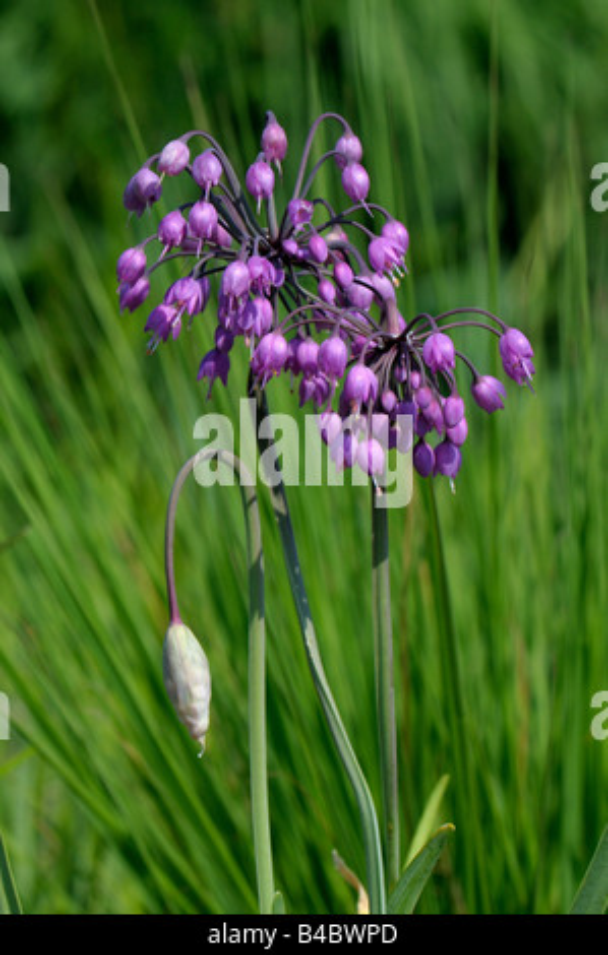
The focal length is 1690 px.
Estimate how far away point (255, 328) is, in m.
0.302
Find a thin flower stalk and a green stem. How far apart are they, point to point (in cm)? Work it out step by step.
Thin flower stalk: at (255, 653), depth: about 31.4 cm
Green stem: at (322, 685), depth: about 31.3 cm
Offset across the image: about 1.4 cm
Depth offset = 31.4 - 31.3 = 0.1 cm
Distance = sqrt(offset across the image^2 + depth offset^2) = sqrt(1.4^2 + 0.1^2) = 1.4 cm
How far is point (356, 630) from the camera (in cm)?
46.1
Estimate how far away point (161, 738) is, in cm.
44.7
